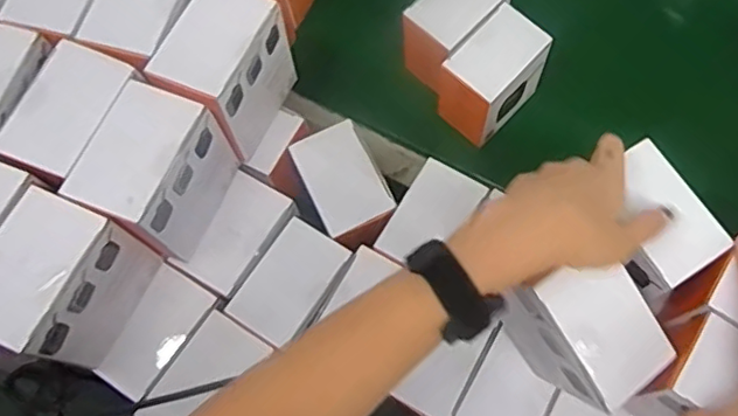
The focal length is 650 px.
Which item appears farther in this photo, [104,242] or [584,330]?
[104,242]

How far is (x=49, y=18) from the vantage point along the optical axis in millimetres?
519

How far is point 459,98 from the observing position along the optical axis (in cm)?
66.5

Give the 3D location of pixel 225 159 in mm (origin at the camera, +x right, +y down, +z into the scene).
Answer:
(-116, -41, 552)

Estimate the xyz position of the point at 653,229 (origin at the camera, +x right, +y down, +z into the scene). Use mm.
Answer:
(182, 14, 403)

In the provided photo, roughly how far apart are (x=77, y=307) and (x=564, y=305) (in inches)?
13.04

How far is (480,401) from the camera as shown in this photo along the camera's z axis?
525 millimetres

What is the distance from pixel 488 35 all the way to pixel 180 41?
287 mm

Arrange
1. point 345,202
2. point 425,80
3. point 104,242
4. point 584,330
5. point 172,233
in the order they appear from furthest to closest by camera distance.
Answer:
point 425,80 → point 345,202 → point 172,233 → point 104,242 → point 584,330

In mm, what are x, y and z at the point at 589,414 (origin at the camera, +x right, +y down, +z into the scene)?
(175, 163, 510)

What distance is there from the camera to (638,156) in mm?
460

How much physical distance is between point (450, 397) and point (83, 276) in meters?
0.283

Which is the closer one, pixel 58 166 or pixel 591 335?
pixel 591 335

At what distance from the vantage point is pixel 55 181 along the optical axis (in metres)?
0.481

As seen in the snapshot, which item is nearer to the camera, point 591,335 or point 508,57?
point 591,335

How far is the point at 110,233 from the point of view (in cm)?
47.1

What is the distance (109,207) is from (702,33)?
734mm

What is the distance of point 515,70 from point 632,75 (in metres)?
0.319

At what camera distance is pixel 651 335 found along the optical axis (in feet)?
1.369

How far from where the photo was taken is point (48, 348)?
1.549 ft

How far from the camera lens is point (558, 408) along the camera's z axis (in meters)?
0.514

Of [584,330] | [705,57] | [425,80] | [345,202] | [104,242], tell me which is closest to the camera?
[584,330]

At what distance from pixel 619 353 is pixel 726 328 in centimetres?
7.3
